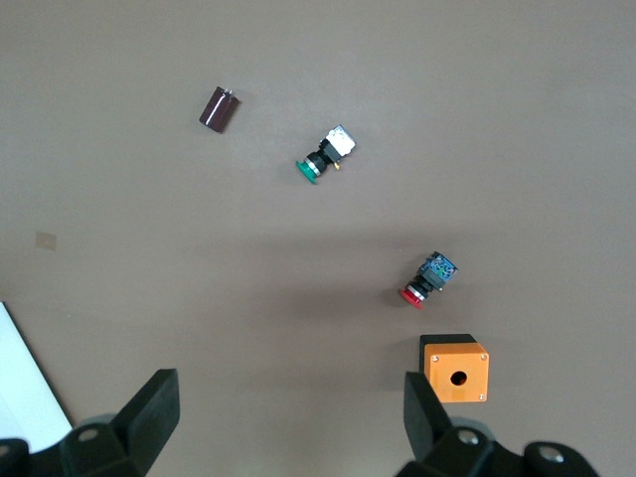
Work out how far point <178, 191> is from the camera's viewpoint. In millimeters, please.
About 537 millimeters.

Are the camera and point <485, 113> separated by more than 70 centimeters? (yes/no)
no

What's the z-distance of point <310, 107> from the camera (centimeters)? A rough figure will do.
It's 51 centimeters away.

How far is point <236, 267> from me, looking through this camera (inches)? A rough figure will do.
Depth: 22 inches.

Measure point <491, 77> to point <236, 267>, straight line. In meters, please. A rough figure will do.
Close to 0.43 meters.

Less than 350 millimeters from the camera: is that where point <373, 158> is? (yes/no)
no

